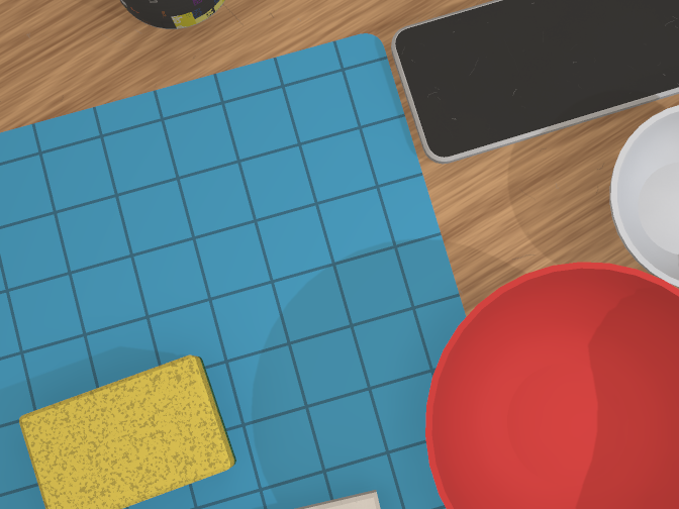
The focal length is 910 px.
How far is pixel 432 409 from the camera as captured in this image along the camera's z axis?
0.411m

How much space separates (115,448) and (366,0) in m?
0.268

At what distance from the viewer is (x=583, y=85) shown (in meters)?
0.479

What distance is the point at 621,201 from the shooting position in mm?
464

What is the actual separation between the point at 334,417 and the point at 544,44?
0.736 feet

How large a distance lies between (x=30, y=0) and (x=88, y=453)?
24.6 cm

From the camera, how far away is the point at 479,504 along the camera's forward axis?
0.431 meters

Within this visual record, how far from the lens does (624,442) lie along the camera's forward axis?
456 millimetres

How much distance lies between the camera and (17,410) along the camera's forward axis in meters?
0.467

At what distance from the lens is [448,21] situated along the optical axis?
0.485 metres

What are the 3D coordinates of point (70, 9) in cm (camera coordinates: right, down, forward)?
(-14.6, -13.3, 49.8)

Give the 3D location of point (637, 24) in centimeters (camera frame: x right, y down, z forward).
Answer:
(15.8, -12.2, 48.3)

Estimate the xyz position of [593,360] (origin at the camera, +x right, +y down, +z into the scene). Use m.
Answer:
(0.129, 0.054, 0.461)

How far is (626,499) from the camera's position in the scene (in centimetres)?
44.7

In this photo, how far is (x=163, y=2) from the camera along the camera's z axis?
1.497 feet

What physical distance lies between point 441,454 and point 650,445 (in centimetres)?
11.3
